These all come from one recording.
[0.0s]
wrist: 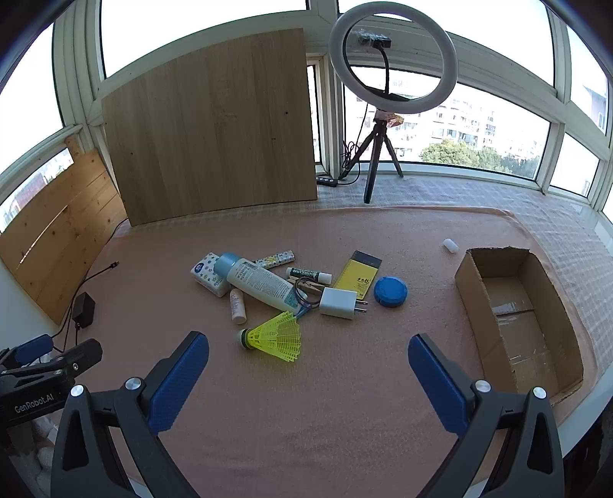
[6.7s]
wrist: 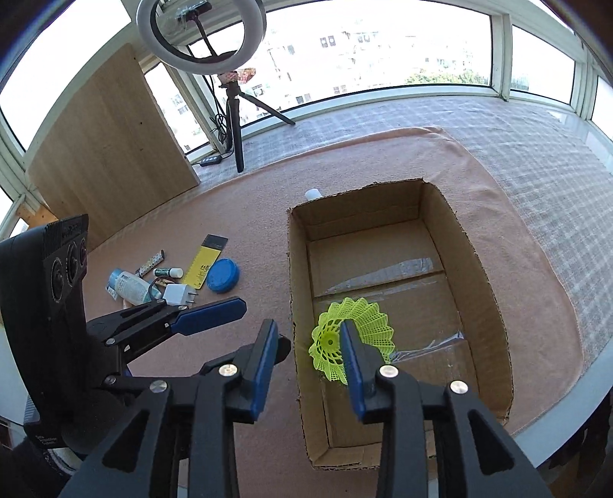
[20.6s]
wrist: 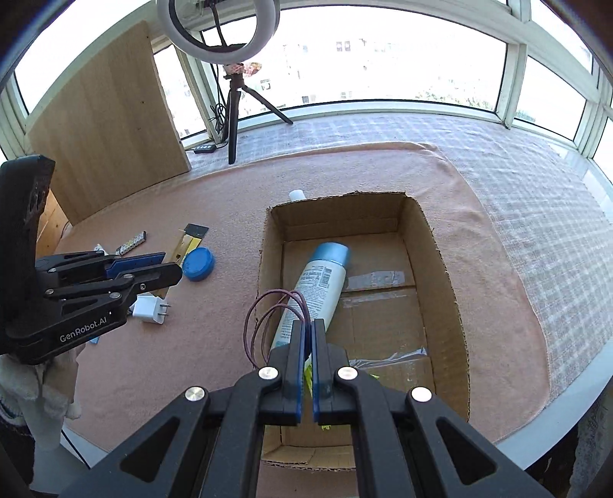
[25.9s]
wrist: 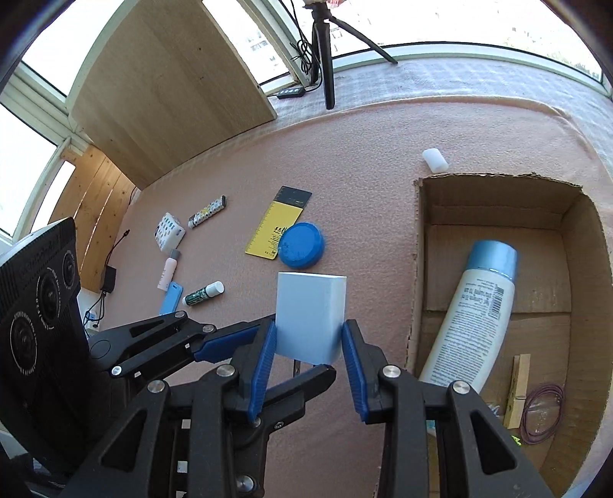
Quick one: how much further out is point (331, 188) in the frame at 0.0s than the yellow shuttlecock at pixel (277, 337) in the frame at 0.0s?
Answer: approximately 289 mm
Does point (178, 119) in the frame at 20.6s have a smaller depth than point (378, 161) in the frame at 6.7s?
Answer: no
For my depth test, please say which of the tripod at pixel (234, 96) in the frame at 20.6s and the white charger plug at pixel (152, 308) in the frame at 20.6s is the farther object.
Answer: the tripod
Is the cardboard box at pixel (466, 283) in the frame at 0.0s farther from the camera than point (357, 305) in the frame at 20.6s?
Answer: yes
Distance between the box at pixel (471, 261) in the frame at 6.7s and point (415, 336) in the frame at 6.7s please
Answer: approximately 91 mm
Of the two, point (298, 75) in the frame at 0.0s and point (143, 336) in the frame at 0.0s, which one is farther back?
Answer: point (298, 75) in the frame at 0.0s
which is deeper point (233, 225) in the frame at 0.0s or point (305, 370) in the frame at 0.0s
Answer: point (233, 225) in the frame at 0.0s
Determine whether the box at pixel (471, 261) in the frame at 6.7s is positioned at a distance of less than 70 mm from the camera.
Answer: no
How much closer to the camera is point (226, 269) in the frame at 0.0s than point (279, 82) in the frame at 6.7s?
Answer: 114 mm
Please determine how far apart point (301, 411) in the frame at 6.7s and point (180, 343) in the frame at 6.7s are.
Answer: approximately 219 mm
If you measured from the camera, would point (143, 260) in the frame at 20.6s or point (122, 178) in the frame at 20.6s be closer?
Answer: point (143, 260) in the frame at 20.6s
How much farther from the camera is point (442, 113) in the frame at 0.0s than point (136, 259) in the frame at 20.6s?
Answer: 344 mm
